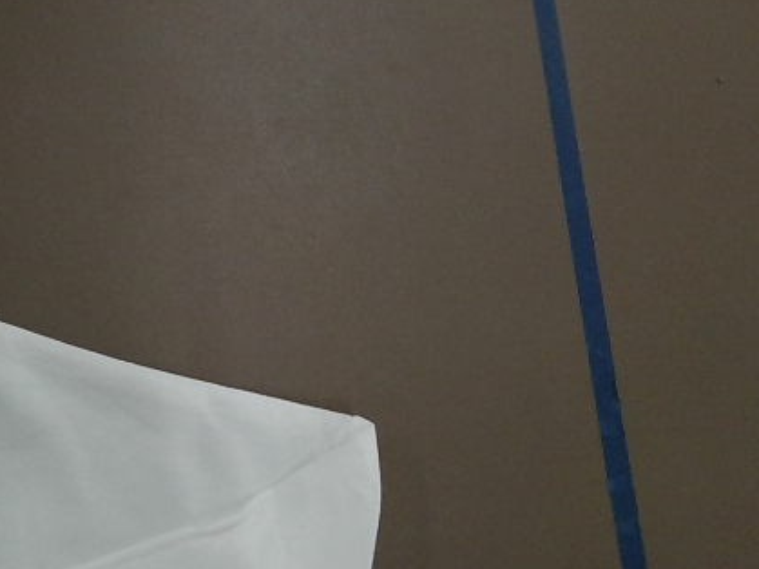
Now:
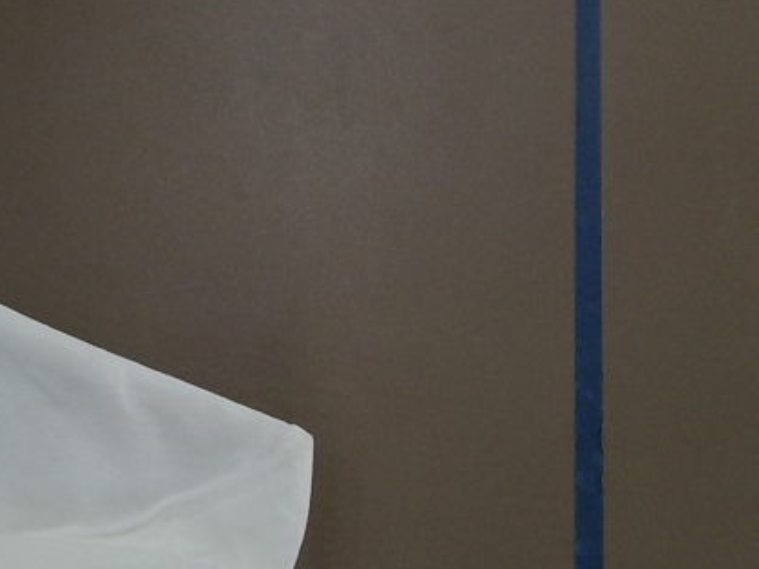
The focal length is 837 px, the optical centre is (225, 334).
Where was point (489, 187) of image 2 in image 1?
[487, 187]
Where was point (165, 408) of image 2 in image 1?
[244, 418]
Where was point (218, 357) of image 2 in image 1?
[280, 368]
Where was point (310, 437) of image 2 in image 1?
[372, 425]
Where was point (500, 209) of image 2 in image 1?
[499, 205]
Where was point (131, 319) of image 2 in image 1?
[202, 347]
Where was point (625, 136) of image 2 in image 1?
[596, 125]
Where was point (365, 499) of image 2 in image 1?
[424, 470]
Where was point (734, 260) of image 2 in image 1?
[706, 217]
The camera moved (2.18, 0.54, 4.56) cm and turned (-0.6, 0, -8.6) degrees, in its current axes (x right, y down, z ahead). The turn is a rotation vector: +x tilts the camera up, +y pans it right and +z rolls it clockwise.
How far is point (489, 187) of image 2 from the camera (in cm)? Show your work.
Match in image 1: (487, 187)
Lens distortion: small
Without the rotation = (487, 187) rotated by (0.6, 0, 8.6) degrees = (507, 219)
Disparity in y = 219 - 187 = 32 px
Pixels from centre = 219 - 334 = -115 px
Depth = (focal length * move down - pixels from centre * move ahead) / disparity = (837 * 0.54 - (-115) * 4.56) / 32 = (451.98 - (-524.4)) / 32 = 976.38 / 32 = 30.5 cm
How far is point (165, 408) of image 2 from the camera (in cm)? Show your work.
Match in image 1: (244, 418)
Lens distortion: small
Without the rotation = (244, 418) rotated by (0.6, 0, 8.6) degrees = (232, 411)
Disparity in x = 232 - 165 = 67 px
Pixels from centre = 232 - 225 = 7 px
Depth = (focal length * move right - pixels from centre * move ahead) / disparity = (837 * 2.18 - 7 * 4.56) / 67 = (1824.66 - 31.92) / 67 = 1792.74 / 67 = 26.8 cm
